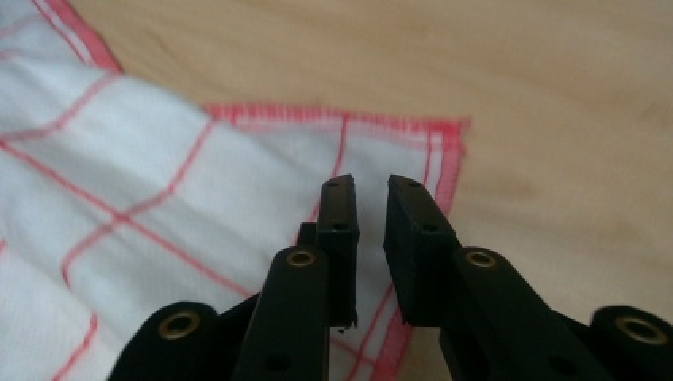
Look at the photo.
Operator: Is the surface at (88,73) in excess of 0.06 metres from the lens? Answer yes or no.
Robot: Yes.
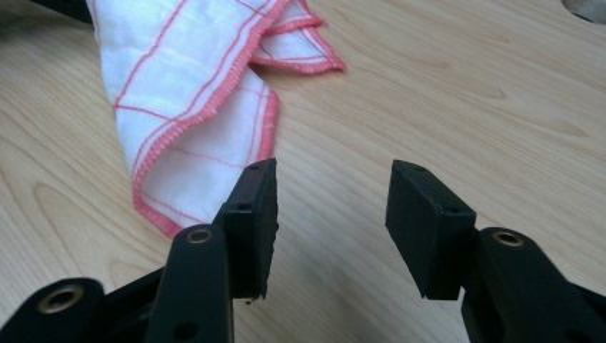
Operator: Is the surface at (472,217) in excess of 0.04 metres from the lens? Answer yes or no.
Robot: Yes.
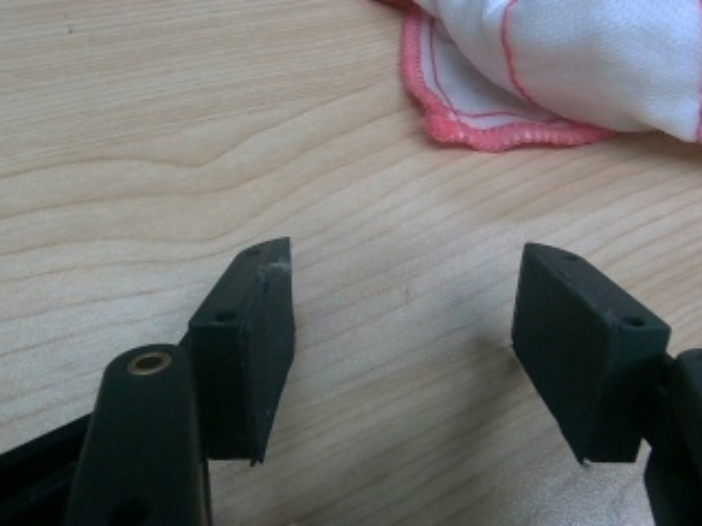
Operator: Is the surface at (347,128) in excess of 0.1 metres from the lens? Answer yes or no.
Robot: Yes.
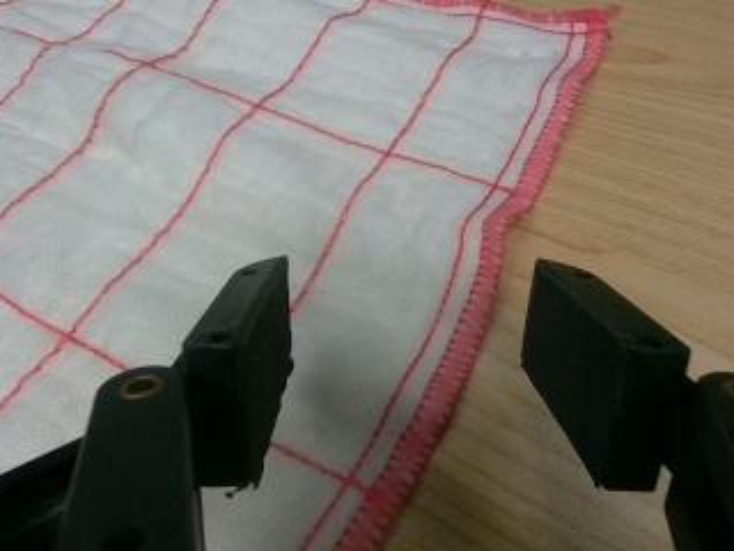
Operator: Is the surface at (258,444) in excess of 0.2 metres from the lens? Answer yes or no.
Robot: No.
